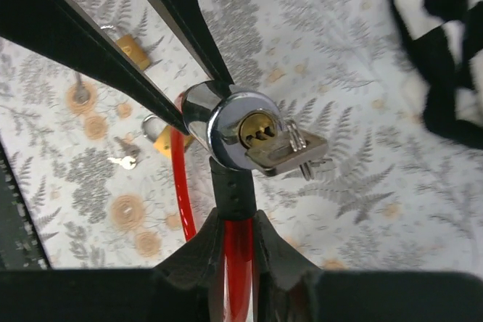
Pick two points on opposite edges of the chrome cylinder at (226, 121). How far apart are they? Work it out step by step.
Actual span ≈ 2.1 cm
Edge pixels: (208, 150), (248, 89)
Span in the image = √((248 − 208)² + (150 − 89)²) = 73 px
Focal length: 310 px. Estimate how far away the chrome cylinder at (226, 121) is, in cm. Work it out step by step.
Depth = focal length × actual span ÷ span in the image = 310 × 2.1 ÷ 73 = 8.9 cm
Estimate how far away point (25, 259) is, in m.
0.359
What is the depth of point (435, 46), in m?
0.275
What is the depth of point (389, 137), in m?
0.315
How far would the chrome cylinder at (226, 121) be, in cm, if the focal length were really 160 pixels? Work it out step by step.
Depth = focal length × actual span ÷ span in the image = 160 × 2.1 ÷ 73 = 4.6 cm
